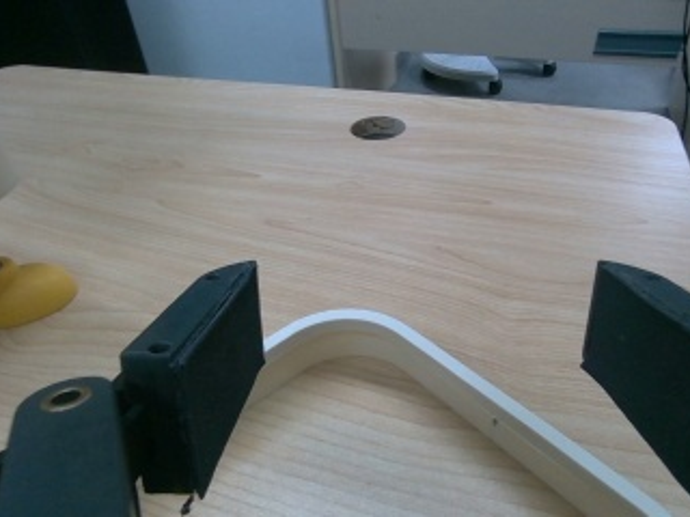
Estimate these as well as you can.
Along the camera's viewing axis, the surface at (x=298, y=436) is 7.7 in out.
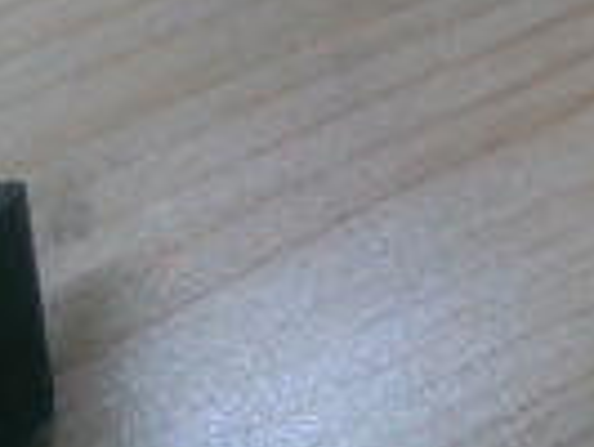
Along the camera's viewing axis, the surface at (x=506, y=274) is 4.1 in out.
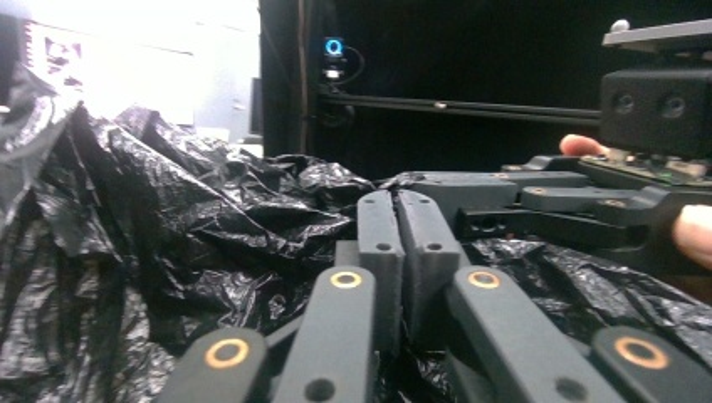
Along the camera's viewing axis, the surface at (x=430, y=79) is 51.8 in out.
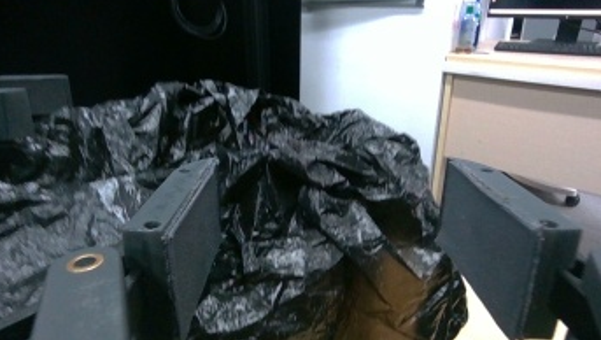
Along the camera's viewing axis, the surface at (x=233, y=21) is 62.1 in out.
